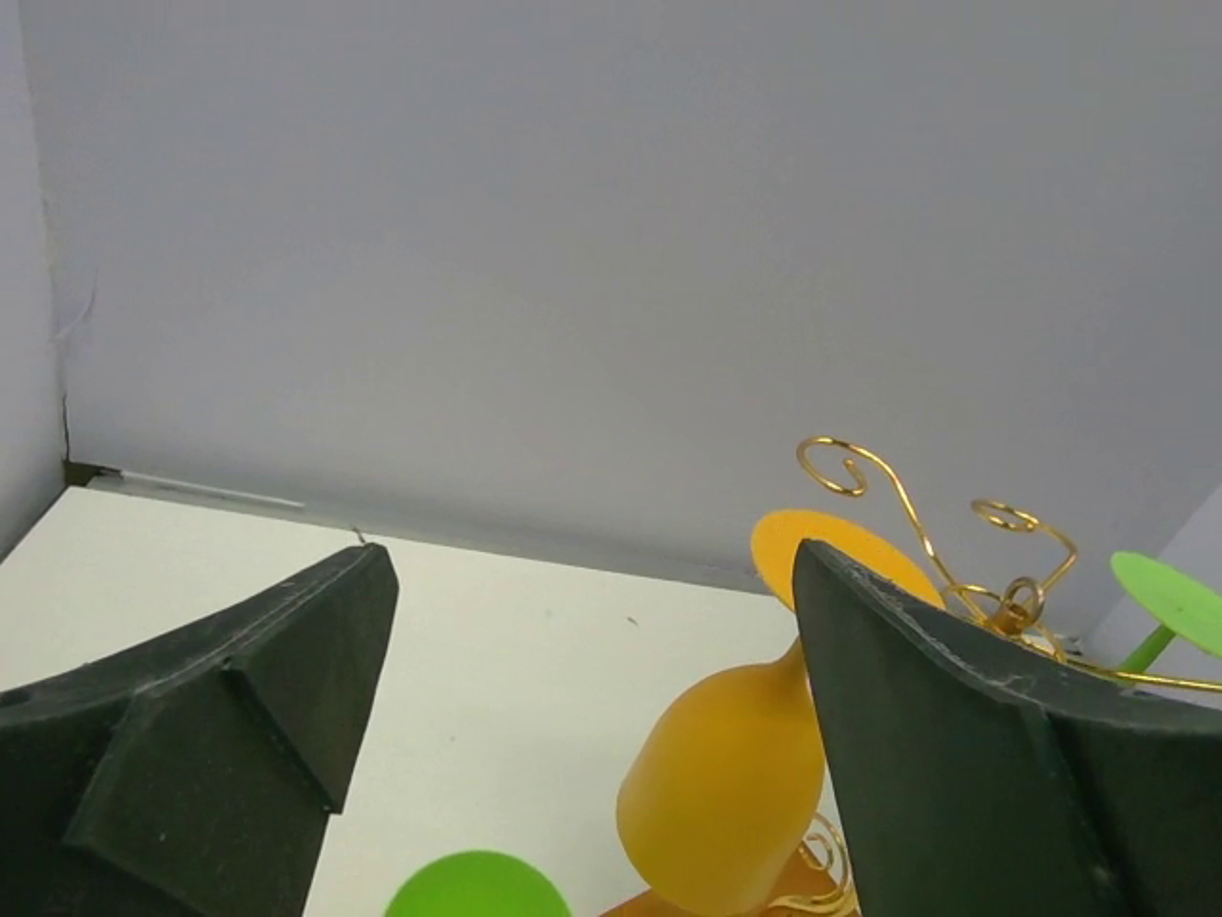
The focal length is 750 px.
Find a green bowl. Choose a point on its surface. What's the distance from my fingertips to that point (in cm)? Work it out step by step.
Where the fingertips would meet: at (596, 547), depth ≈ 15.0 cm
Green bowl: at (472, 883), depth ≈ 32.7 cm
Forward = object depth - fingertip depth = 32.7 - 15.0 = 17.7 cm
Right of the fingertips ≈ -6.0 cm
Down from the fingertips ≈ 16.8 cm
Straight-line distance = √(forward² + right² + down²) = √(17.7² + (-6.0)² + 16.8²) = 25.1 cm
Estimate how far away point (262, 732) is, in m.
0.092
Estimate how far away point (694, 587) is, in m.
0.802
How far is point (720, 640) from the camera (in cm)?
74.3
